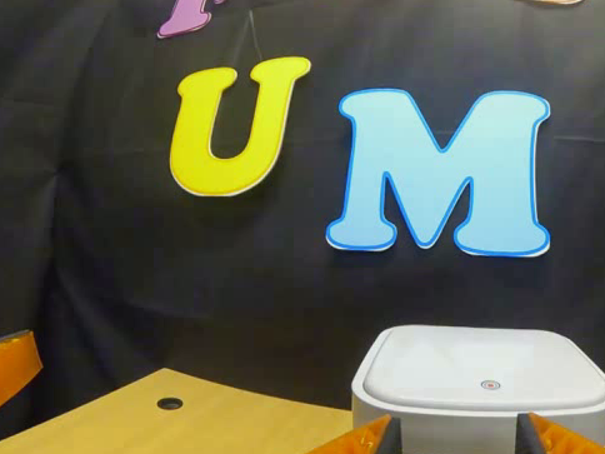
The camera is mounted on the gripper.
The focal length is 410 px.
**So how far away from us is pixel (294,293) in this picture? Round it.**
Looks like 70 centimeters.

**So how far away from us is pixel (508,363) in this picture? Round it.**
Looks like 28 centimeters.

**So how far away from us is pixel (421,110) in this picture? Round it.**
Looks like 60 centimeters.

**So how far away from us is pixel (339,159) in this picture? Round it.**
Looks like 66 centimeters.

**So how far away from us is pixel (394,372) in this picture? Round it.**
Looks like 29 centimeters.

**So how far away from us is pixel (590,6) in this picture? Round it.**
Looks like 49 centimeters.

